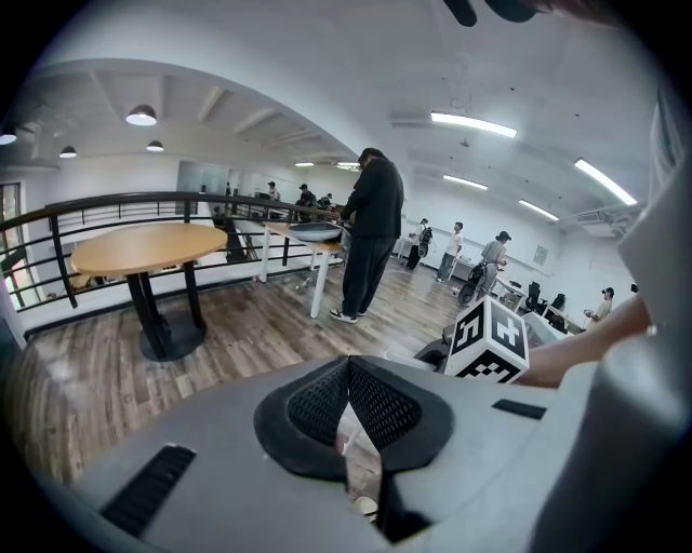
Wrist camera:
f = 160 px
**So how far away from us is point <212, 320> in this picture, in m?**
1.13 m

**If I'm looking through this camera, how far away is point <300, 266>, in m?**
2.53 m

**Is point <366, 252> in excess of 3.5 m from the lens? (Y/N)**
N

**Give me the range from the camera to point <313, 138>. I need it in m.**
4.06 m

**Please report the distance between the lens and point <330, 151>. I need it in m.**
4.77 m

